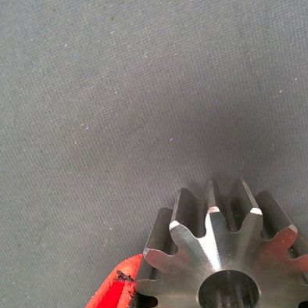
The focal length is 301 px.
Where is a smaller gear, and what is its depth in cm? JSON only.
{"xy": [232, 294], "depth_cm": 8.1}
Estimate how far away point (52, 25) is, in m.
0.093
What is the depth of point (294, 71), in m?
0.102
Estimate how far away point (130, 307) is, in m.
0.072
